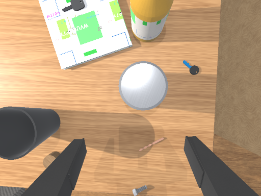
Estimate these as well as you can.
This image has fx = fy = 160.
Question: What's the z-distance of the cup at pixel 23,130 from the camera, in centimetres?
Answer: ~32.3 cm

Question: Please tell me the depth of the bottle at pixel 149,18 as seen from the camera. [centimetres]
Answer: ~23.9 cm

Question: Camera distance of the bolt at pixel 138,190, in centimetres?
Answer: ~34.6 cm

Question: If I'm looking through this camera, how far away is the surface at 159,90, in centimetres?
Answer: ~24.0 cm

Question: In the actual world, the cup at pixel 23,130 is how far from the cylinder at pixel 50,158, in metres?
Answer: ~0.078 m

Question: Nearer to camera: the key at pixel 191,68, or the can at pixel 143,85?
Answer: The can

